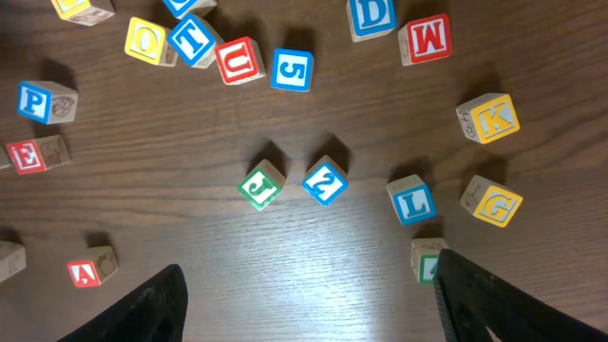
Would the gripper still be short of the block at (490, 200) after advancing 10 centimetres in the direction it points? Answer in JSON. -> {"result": true}
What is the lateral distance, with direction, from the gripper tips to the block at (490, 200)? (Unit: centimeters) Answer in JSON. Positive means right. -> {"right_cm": 15.6}
